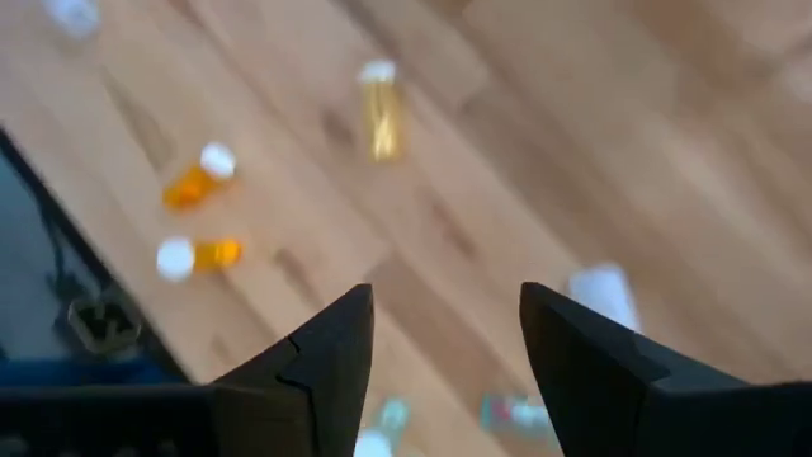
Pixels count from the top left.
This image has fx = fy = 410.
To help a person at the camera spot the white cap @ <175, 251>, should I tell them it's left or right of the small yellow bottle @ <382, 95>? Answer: Left
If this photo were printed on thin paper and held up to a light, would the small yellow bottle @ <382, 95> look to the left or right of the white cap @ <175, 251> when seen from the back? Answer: Left
